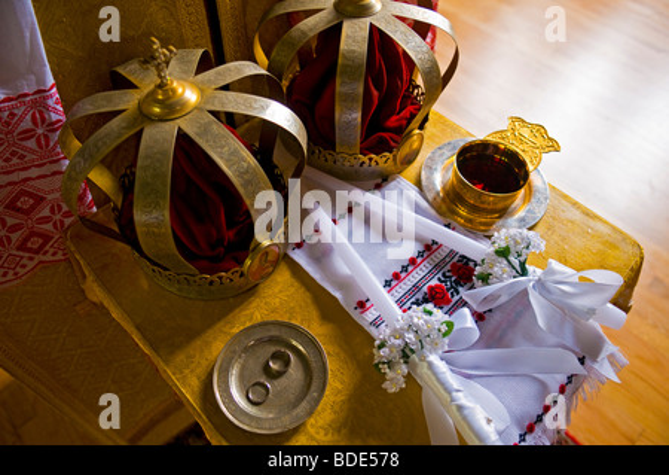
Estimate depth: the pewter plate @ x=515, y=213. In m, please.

about 0.777 m

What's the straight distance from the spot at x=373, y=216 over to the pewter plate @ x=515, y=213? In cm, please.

about 15.5 cm

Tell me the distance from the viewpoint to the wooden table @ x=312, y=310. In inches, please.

about 28.4 in

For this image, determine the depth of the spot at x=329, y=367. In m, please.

about 0.685 m

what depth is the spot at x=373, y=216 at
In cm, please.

about 77.7 cm

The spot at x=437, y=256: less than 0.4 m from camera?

no

